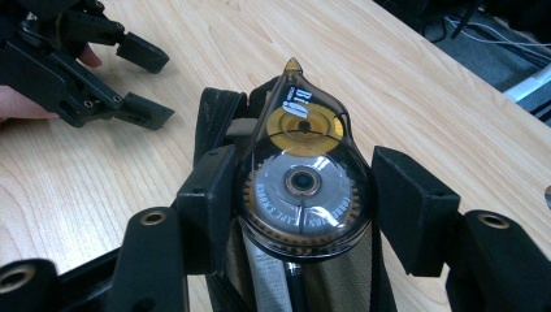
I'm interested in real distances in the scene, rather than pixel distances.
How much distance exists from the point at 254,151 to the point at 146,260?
0.163 ft

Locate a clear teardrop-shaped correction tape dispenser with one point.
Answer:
(302, 181)

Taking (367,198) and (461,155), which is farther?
(461,155)

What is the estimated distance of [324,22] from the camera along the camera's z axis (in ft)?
1.20

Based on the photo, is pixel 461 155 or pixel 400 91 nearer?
pixel 461 155

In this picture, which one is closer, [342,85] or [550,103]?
[342,85]

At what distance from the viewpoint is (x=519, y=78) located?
1368 mm

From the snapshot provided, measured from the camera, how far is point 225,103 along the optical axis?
0.572ft

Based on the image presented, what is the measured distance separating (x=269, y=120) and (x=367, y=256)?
148 mm

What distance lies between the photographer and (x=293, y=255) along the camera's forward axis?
0.08 m

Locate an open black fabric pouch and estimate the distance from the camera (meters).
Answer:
(215,111), 0.169 meters

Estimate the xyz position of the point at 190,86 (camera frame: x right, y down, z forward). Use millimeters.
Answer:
(-83, -68, 277)

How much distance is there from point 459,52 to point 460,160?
1473mm

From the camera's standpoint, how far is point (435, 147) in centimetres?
27.2

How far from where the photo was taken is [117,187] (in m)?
0.21

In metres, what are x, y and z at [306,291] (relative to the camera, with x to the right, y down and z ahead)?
(0.019, 0.086, 0.177)

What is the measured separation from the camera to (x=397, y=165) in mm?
83

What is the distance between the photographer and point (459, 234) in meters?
0.07

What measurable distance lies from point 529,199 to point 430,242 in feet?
0.85
